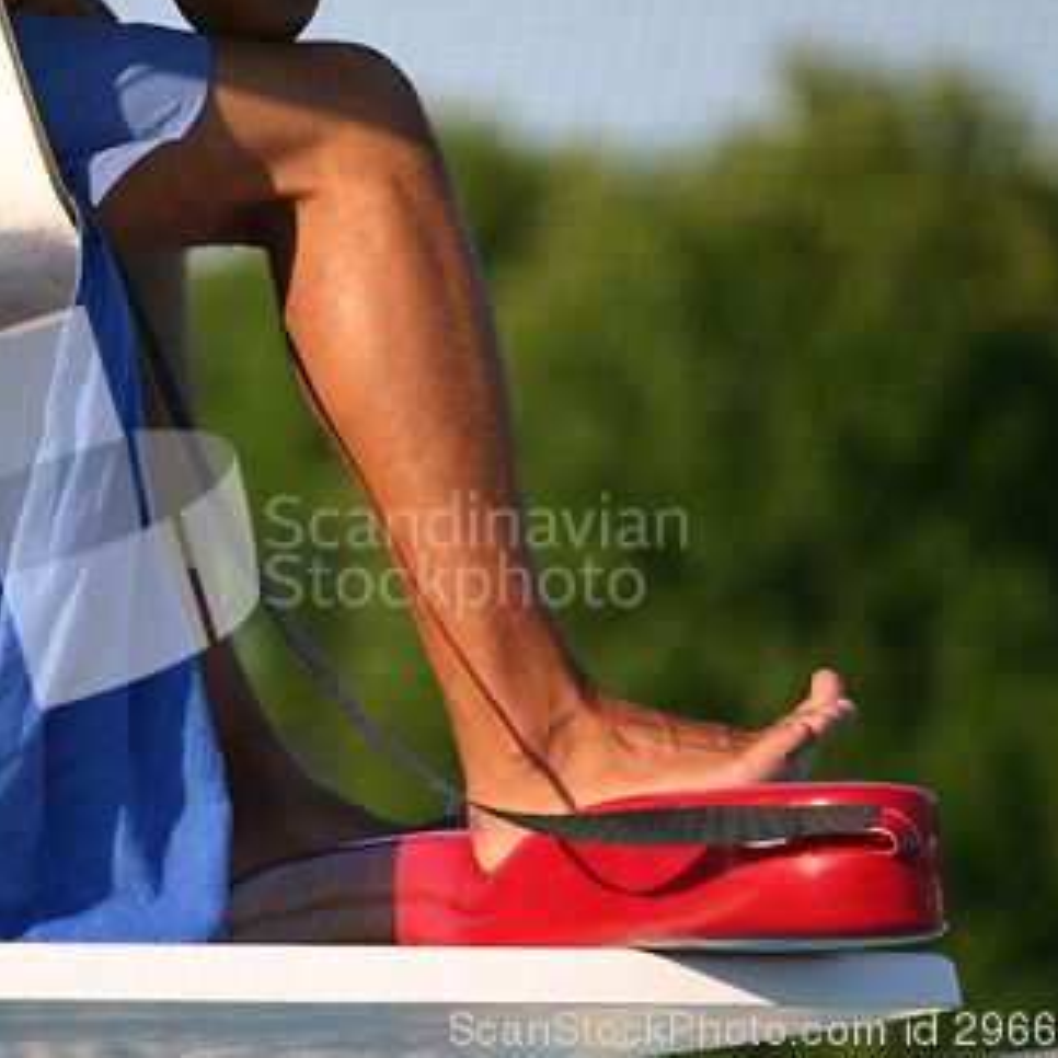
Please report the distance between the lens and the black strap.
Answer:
1.75 m
